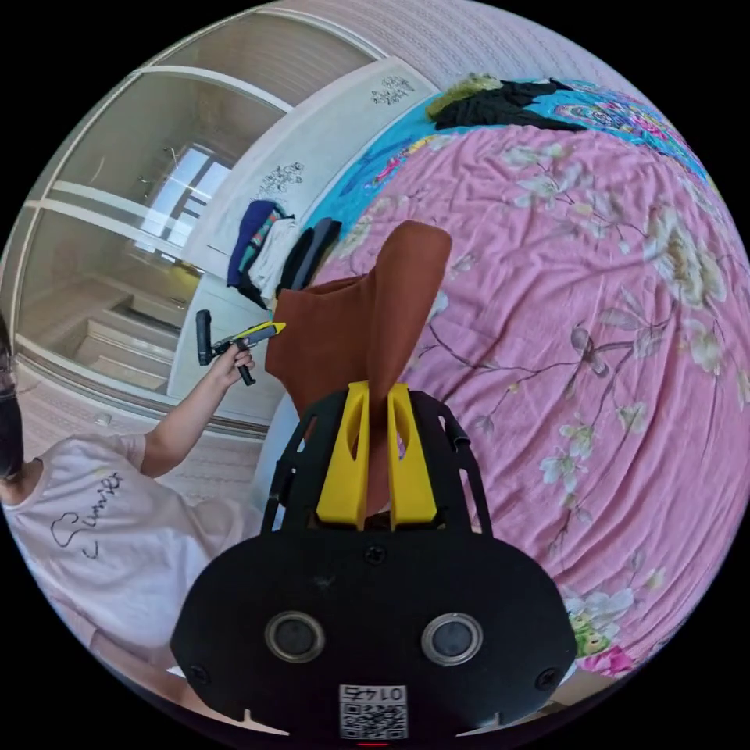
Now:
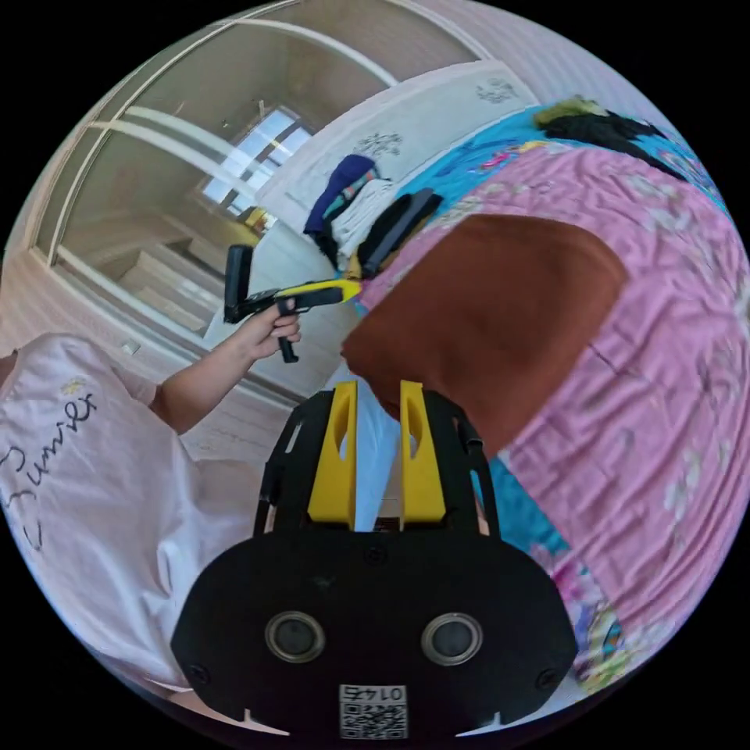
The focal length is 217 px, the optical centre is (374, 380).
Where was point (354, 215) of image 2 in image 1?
[266, 260]
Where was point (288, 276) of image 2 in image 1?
[232, 320]
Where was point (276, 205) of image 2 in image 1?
[202, 257]
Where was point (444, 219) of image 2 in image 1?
[342, 246]
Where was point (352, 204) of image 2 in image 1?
[263, 250]
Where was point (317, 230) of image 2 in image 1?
[236, 284]
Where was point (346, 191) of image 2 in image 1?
[255, 239]
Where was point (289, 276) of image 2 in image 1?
[233, 320]
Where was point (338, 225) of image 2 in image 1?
[254, 273]
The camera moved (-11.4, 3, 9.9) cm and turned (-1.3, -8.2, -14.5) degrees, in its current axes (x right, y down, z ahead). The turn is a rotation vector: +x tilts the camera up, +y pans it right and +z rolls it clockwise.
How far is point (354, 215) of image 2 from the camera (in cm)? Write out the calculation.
In image 1: (266, 260)
Lens distortion: too large to triangulate
Estimated depth ≈ 65.9 cm
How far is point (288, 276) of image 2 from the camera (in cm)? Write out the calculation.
In image 1: (232, 320)
Lens distortion: too large to triangulate
Estimated depth ≈ 134.2 cm
